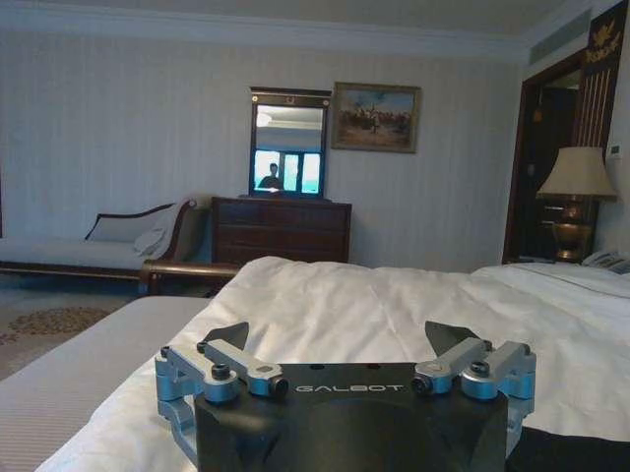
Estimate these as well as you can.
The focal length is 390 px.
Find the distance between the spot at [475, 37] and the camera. 3.57 meters from the camera.
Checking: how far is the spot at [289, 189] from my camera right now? That's 3.66 meters.
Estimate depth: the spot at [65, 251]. About 2.97 meters from the camera.
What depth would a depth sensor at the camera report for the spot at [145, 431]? Maybe 0.42 meters.
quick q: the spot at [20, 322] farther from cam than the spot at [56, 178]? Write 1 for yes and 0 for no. 0
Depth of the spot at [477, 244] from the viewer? Its depth is about 3.77 meters.
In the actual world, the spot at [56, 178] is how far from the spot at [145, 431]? My estimate is 3.98 meters.
